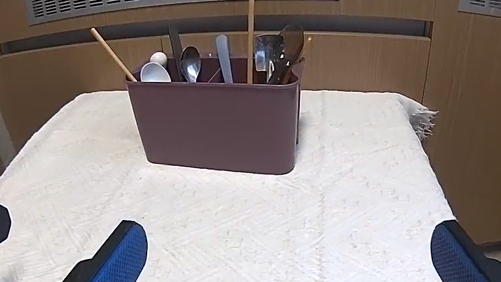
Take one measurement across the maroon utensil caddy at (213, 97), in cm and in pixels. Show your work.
True span ≈ 13.0 cm
Opposite edges: (210, 168), (215, 57)
Span in the image = √((215 − 210)² + (168 − 57)²) = 111 px
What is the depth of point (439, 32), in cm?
49.1
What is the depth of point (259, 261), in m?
0.26
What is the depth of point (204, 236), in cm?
28.5
